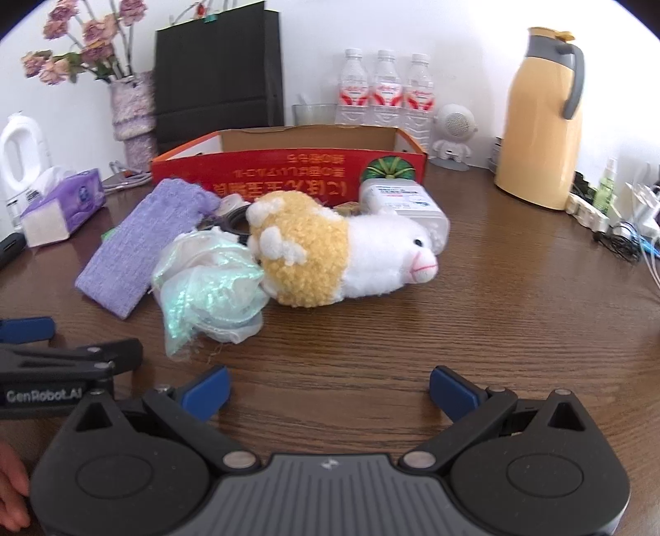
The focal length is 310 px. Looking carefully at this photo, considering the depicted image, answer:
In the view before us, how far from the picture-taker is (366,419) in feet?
0.46

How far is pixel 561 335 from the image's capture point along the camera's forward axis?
0.18 meters

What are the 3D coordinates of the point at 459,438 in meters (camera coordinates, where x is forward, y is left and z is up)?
(0.062, -0.030, -0.034)

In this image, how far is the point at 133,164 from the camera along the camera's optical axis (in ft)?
1.79

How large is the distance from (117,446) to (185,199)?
253 millimetres

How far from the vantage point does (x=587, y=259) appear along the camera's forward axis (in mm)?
273

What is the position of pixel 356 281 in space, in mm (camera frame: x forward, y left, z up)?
(184, -15, 9)

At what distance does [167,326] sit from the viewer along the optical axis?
0.14 metres

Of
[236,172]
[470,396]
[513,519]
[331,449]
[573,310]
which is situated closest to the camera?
[513,519]

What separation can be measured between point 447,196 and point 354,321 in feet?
0.94

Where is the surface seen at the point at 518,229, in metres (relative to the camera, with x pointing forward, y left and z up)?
(0.319, -0.229, 0.082)

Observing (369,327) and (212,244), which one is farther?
(369,327)

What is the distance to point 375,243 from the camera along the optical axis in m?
0.18

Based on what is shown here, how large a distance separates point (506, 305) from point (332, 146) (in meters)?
0.41

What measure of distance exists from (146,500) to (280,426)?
10.4 cm

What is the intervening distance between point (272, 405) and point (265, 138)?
1.603ft

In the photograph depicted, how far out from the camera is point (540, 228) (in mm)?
329

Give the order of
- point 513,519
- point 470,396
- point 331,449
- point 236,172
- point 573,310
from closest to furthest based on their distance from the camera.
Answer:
point 513,519
point 470,396
point 331,449
point 573,310
point 236,172

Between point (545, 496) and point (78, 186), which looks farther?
point (78, 186)

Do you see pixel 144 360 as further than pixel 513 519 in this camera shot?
Yes

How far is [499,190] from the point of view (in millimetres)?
438

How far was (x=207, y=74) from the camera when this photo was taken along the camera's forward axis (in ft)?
1.40

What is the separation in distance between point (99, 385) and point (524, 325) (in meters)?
0.26
